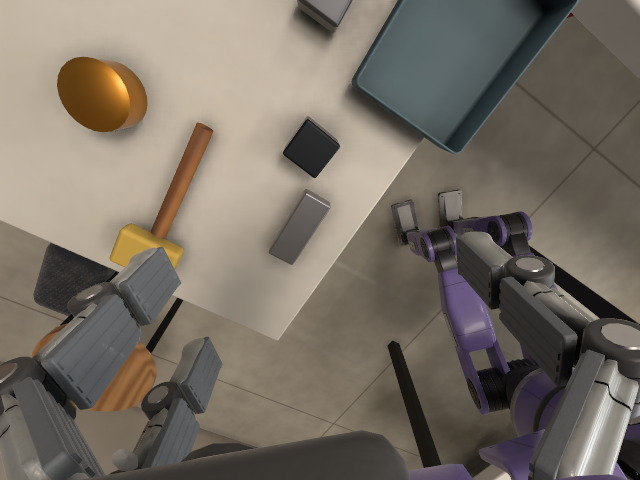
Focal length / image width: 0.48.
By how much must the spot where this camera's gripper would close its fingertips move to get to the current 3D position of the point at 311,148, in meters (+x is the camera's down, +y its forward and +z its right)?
(-0.148, 0.287, -0.013)

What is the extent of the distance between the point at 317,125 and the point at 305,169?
62mm

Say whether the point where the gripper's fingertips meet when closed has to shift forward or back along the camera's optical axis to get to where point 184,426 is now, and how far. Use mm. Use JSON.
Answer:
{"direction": "back", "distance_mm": 24}

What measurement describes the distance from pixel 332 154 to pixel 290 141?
0.06m

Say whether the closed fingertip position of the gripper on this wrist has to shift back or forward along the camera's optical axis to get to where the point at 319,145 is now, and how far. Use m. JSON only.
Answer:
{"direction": "forward", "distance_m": 0.285}

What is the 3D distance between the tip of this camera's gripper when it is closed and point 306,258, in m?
0.43

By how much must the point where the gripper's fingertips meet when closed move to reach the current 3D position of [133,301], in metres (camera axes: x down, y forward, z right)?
(0.002, -0.034, -0.071)

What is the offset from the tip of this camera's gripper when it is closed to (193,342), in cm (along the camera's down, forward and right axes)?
(3.1, 0.8, -6.5)

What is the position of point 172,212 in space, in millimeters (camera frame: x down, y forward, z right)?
(-45, 514, -240)

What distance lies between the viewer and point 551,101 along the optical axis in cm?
122.5

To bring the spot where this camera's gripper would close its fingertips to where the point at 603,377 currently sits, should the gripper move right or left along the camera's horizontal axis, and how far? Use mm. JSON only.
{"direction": "right", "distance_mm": 64}

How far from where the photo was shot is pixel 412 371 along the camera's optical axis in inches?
72.20

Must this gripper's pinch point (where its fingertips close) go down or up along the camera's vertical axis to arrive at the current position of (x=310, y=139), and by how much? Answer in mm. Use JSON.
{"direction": "up", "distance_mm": 159}

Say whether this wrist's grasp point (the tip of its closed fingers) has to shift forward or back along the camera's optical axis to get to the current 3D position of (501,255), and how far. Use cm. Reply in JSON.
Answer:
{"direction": "back", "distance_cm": 3.1}

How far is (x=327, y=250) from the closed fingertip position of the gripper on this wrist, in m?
0.42

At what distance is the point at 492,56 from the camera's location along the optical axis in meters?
0.45

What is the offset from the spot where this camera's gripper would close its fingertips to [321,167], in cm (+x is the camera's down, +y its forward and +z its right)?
(-12.4, 29.9, 0.1)

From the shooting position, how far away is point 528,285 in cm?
10.3

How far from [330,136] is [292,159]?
0.06m

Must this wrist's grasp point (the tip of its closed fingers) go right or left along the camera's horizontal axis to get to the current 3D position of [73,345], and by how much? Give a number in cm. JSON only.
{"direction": "left", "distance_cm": 7.1}
